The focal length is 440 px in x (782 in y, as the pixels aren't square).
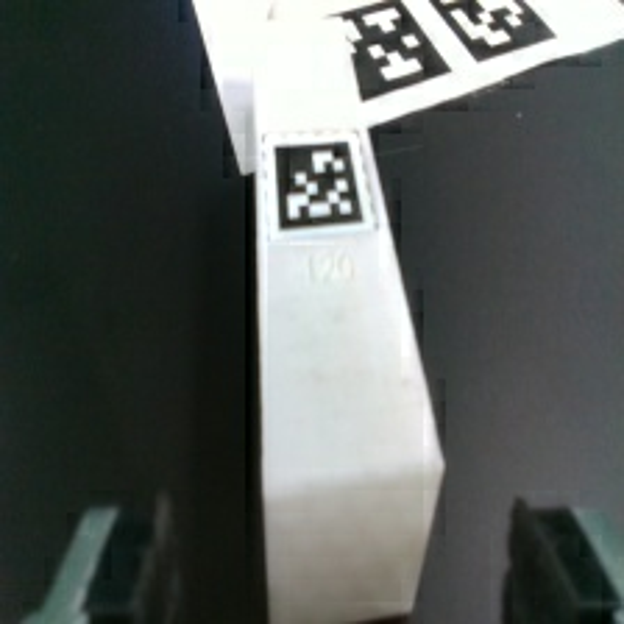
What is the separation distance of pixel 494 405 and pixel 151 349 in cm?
9.5

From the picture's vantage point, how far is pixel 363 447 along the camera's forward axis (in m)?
0.074

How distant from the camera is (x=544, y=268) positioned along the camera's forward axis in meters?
0.142

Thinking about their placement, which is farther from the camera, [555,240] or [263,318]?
[555,240]

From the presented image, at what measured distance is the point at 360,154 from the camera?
11.4 cm

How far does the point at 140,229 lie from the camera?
147mm

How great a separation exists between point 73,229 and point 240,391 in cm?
7.1

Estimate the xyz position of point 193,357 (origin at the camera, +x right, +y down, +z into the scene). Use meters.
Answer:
(-0.035, 0.008, 0.124)

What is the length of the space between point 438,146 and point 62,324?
134 millimetres

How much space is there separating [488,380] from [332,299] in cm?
5.7

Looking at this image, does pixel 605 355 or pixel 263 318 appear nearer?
pixel 263 318

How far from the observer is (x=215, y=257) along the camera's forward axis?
142 mm

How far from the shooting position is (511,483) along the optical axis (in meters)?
0.109

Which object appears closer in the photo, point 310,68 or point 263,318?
point 263,318

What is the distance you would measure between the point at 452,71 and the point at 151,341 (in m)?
0.144

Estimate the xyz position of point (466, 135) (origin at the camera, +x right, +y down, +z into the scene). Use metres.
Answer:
(0.060, -0.038, 0.175)

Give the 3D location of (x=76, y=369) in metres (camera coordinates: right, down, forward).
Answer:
(-0.066, 0.010, 0.121)

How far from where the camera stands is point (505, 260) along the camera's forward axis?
0.472ft

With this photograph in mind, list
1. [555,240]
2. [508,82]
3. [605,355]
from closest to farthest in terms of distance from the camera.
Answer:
[605,355], [555,240], [508,82]

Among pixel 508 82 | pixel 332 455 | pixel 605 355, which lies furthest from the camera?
pixel 508 82

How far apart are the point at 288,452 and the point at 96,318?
83mm

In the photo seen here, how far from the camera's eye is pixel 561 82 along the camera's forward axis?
0.194 metres

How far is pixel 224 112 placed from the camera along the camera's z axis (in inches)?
7.02
